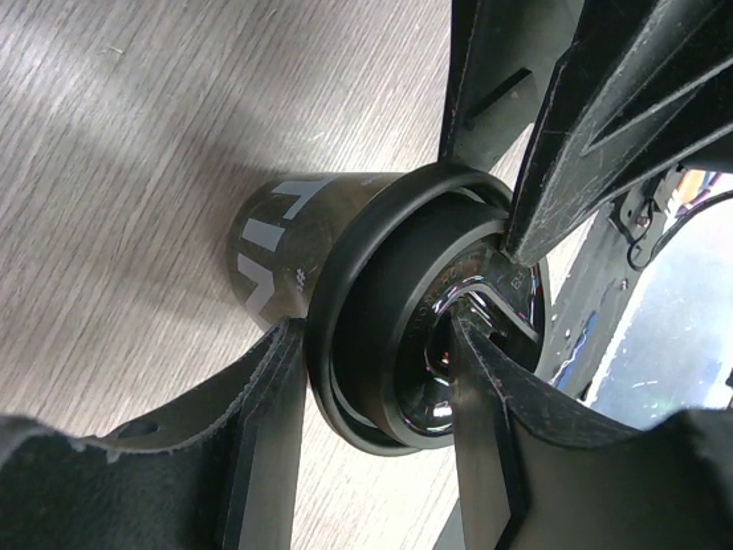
**Question:** Going by depth from the camera, is pixel (223, 432) the nearer one relative to pixel (207, 351)? Answer yes or no.
**Answer:** yes

**Question:** Going by depth from the camera, is pixel (489, 495) the nearer one relative to pixel (553, 195)? Answer yes or no.
**Answer:** yes

**Question:** Going by depth from the camera, is pixel (480, 12) the nearer one relative to pixel (514, 320)? Answer yes or no.
**Answer:** yes

**Question:** How far from the camera would you say pixel (556, 179) is? [m] Round it. Number only.
**Answer:** 0.12

